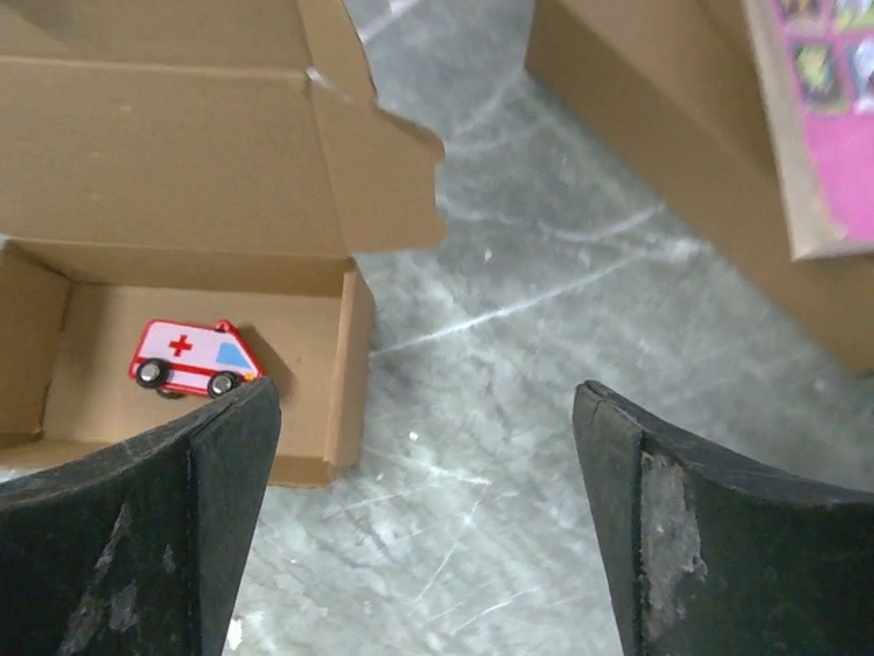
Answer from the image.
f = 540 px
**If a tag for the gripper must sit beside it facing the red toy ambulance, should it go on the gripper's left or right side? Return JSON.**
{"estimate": "left"}

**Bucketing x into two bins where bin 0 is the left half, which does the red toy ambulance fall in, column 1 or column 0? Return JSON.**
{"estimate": "column 0"}

